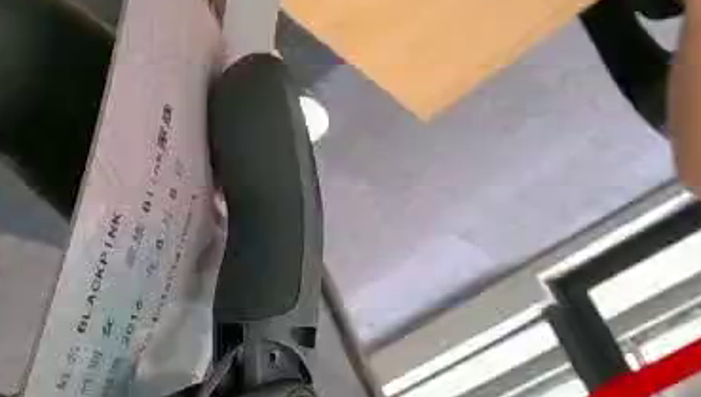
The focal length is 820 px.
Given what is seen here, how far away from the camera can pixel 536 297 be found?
3.282m

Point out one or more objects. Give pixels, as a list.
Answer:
- card [137,170]

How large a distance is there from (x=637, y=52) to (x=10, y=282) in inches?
64.08

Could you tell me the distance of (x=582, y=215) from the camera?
3.077 m

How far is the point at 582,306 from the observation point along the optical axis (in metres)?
3.343

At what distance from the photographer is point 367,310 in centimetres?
306.2

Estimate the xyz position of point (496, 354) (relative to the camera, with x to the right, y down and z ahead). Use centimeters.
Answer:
(58.7, 64.3, 344.2)

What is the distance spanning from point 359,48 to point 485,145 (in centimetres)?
186.7

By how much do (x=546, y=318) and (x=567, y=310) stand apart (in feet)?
0.292

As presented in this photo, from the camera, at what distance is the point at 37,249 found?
1930 millimetres

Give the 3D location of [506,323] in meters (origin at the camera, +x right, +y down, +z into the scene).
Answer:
(0.600, 0.498, 3.317)

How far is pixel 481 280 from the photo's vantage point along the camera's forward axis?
325.0 cm

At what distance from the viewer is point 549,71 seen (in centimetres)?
215.0

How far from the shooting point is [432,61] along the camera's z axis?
542 millimetres

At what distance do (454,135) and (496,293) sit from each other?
127.9cm
